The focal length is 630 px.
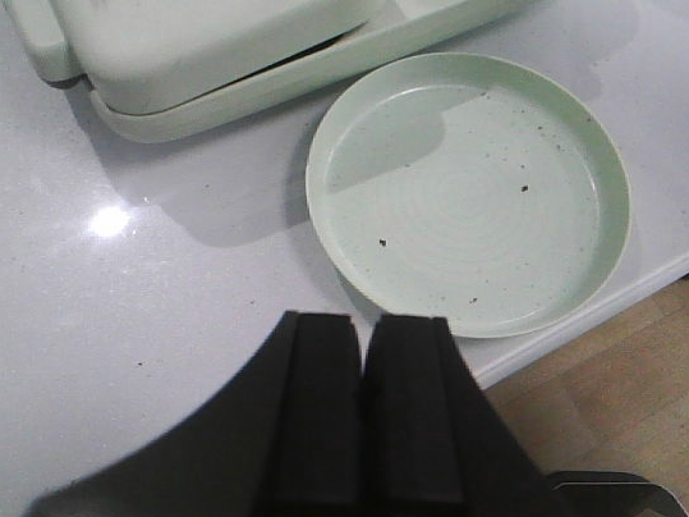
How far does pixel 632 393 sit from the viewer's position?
3.489 feet

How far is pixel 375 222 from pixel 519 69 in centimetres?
13.5

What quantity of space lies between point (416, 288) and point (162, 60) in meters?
0.173

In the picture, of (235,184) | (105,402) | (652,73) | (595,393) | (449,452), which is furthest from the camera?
(595,393)

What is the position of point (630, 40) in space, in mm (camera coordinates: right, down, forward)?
(199, -151, 423)

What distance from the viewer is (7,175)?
1.216 ft

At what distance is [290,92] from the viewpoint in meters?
0.356

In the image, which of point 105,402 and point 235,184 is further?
point 235,184

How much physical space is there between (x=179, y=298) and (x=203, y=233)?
4.0cm

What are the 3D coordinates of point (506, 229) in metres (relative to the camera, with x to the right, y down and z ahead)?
(0.094, -0.017, 0.358)

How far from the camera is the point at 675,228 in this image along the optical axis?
36.6 cm

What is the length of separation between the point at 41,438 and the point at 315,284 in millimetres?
151

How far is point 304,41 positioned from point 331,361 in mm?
260

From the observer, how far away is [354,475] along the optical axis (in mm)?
77

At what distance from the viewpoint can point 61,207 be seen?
0.363m

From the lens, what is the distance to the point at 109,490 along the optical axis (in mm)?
68

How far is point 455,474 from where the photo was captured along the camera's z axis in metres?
0.076

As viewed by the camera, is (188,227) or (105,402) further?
(188,227)

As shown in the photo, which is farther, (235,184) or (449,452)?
(235,184)

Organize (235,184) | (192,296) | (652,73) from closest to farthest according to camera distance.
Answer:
(192,296) → (235,184) → (652,73)

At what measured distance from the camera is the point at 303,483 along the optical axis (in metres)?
0.076

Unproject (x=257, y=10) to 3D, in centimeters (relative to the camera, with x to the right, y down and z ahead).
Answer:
(-4.2, -12.1, 30.2)

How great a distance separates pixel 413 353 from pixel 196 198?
0.950 feet
